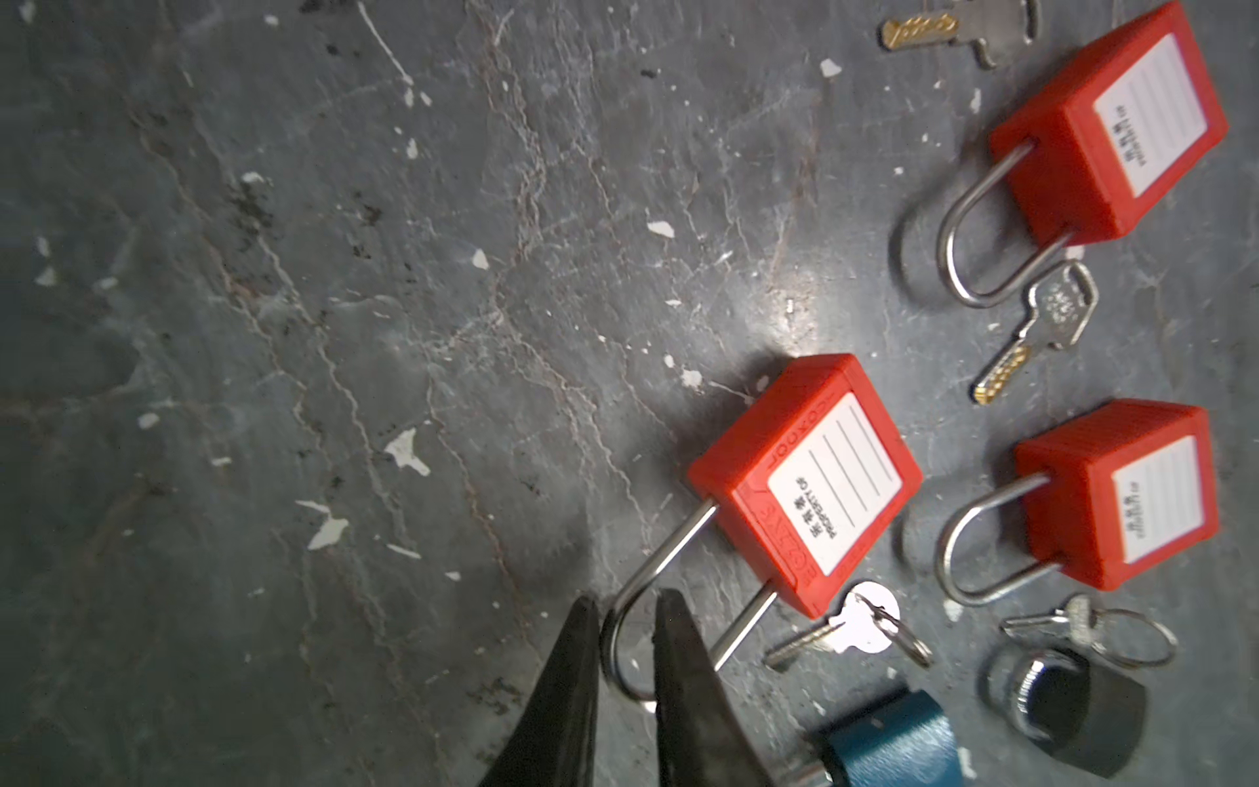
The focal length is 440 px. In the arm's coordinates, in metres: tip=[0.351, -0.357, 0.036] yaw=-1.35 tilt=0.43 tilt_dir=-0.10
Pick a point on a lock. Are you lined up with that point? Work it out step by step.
Lock: at (1117, 484)
Spot straight below the gripper: (618, 602)
Gap right in the picture: about 0.140 m
Gap up in the picture: about 0.020 m
Picture right, in the arm's axes = (cos(yaw), sin(yaw)) = (cos(-1.35), sin(-1.35)) = (0.219, -0.976)
Picture up, in the arm's axes = (-sin(yaw), cos(yaw)) = (0.976, 0.219)
Move = gap right * picture right + gap up * picture up = 0.140 * (0.219, -0.976) + 0.020 * (0.976, 0.219) = (0.050, -0.132) m
Goal = tip + move = (0.351, -0.357) + (0.050, -0.132) = (0.401, -0.489) m
Distance to move = sqrt(0.050^2 + (-0.132)^2) = 0.141 m
Lined up (within 0.02 m)? 0.141 >= 0.02, so no
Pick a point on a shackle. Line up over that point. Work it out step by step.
Shackle: at (692, 526)
Spot straight below the gripper: (618, 602)
Gap right in the picture: about 0.017 m
Gap up in the picture: about 0.018 m
Picture right, in the arm's axes = (cos(yaw), sin(yaw)) = (cos(-1.35), sin(-1.35)) = (0.219, -0.976)
Picture up, in the arm's axes = (-sin(yaw), cos(yaw)) = (0.976, 0.219)
Move = gap right * picture right + gap up * picture up = 0.017 * (0.219, -0.976) + 0.018 * (0.976, 0.219) = (0.021, -0.013) m
Goal = tip + move = (0.351, -0.357) + (0.021, -0.013) = (0.372, -0.370) m
Distance to move = sqrt(0.021^2 + (-0.013)^2) = 0.025 m
Lined up already (within 0.02 m)? 0.025 >= 0.02, so no
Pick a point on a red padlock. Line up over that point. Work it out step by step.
Red padlock: at (810, 473)
Spot straight below the gripper: (618, 602)
Gap right in the picture: about 0.042 m
Gap up in the picture: about 0.029 m
Picture right, in the arm's axes = (cos(yaw), sin(yaw)) = (cos(-1.35), sin(-1.35)) = (0.219, -0.976)
Picture up, in the arm's axes = (-sin(yaw), cos(yaw)) = (0.976, 0.219)
Move = gap right * picture right + gap up * picture up = 0.042 * (0.219, -0.976) + 0.029 * (0.976, 0.219) = (0.038, -0.035) m
Goal = tip + move = (0.351, -0.357) + (0.038, -0.035) = (0.389, -0.392) m
Distance to move = sqrt(0.038^2 + (-0.035)^2) = 0.052 m
Lined up already (within 0.02 m)? 0.052 >= 0.02, so no
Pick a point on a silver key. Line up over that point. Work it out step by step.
Silver key: at (1003, 28)
Spot straight below the gripper: (618, 602)
Gap right in the picture: about 0.114 m
Gap up in the picture: about 0.142 m
Picture right, in the arm's axes = (cos(yaw), sin(yaw)) = (cos(-1.35), sin(-1.35)) = (0.219, -0.976)
Picture up, in the arm's axes = (-sin(yaw), cos(yaw)) = (0.976, 0.219)
Move = gap right * picture right + gap up * picture up = 0.114 * (0.219, -0.976) + 0.142 * (0.976, 0.219) = (0.164, -0.080) m
Goal = tip + move = (0.351, -0.357) + (0.164, -0.080) = (0.515, -0.437) m
Distance to move = sqrt(0.164^2 + (-0.080)^2) = 0.182 m
Lined up already (within 0.02 m)? 0.182 >= 0.02, so no
